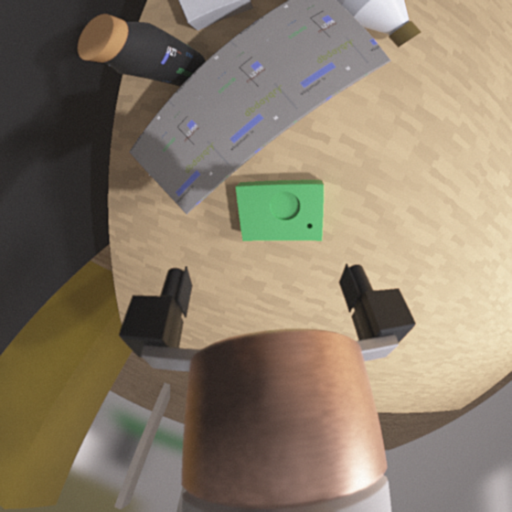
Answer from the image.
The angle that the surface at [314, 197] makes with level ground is 0°.
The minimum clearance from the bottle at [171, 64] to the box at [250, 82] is 17 mm.
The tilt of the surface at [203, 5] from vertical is 90°.
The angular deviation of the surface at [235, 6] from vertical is 1°.
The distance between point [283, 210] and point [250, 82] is 125 mm.
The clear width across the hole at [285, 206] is 30 mm.
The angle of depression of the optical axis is 57°.
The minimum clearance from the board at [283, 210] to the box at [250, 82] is 12 mm.
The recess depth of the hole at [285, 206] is 4 mm.
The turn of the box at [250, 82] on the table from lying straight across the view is 41°.
